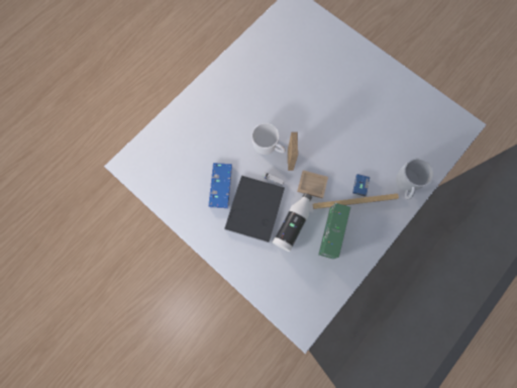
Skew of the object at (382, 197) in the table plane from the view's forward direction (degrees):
83
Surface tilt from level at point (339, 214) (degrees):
0
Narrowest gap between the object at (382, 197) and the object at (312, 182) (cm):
1.5
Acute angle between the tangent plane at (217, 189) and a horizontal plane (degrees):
0
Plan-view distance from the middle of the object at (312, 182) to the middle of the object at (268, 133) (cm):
20.9
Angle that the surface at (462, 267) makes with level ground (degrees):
90
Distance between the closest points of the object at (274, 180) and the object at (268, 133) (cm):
6.3
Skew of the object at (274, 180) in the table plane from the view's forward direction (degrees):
64
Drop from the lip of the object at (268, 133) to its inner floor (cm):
6.6
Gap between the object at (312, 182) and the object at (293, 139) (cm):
2.8
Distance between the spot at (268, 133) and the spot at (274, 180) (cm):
17.0
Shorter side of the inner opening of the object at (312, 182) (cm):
5.7
